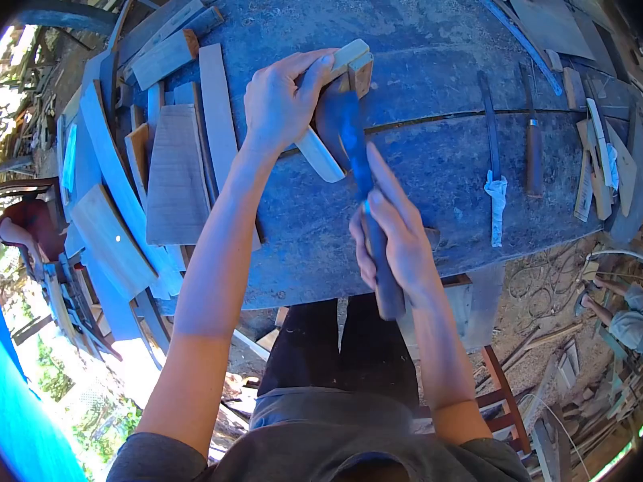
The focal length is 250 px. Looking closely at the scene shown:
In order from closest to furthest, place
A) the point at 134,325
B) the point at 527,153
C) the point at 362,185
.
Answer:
the point at 362,185 < the point at 527,153 < the point at 134,325

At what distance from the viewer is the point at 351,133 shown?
9.59 inches

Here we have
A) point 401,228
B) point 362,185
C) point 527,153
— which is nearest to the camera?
point 401,228

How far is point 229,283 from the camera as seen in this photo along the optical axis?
23.0 centimetres

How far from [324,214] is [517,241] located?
1.218 ft

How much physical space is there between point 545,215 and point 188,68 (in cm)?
75.9

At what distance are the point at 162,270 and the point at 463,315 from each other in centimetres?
78.8

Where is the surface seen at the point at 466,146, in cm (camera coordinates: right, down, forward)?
(23.5, -15.3, 33.0)

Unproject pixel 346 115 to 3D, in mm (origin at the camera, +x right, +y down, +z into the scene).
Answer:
(27, -135, 240)

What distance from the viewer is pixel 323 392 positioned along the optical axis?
38.0cm

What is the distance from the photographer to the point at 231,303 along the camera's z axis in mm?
238

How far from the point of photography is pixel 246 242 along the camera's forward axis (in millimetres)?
241

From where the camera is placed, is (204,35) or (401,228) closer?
(401,228)

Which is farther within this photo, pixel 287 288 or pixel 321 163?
pixel 287 288

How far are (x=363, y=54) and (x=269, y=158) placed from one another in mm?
152

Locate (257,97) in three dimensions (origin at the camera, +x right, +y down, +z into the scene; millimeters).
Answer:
(-62, -139, 204)

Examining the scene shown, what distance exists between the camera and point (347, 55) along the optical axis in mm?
202

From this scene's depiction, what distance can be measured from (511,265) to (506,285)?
114 mm

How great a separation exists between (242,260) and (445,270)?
0.344m

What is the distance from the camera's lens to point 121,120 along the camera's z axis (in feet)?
1.266

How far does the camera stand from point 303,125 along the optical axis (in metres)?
0.220

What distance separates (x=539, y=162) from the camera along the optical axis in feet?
0.915

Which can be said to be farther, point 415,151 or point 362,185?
point 415,151
